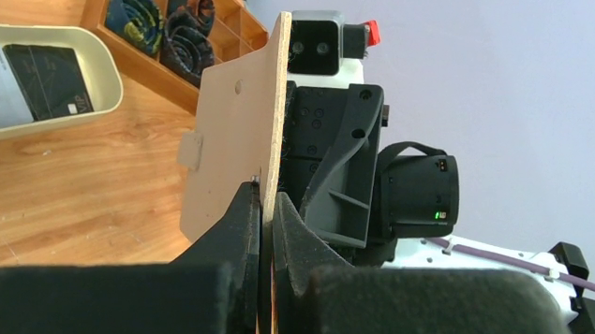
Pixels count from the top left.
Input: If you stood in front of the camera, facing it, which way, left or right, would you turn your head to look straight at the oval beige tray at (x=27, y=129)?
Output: right
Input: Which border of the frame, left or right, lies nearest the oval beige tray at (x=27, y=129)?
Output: left
